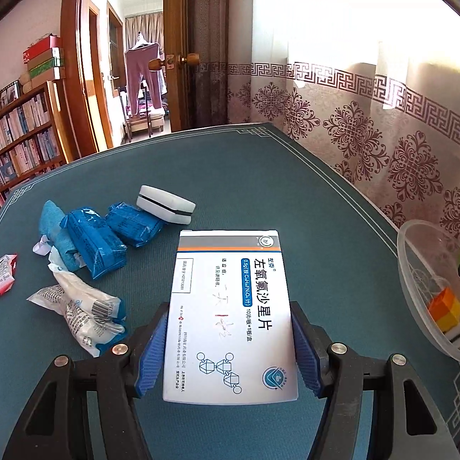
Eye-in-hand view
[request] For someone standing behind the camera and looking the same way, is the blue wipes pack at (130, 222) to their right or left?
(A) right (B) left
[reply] (B)
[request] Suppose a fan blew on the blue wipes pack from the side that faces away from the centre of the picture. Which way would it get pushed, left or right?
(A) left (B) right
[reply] (B)
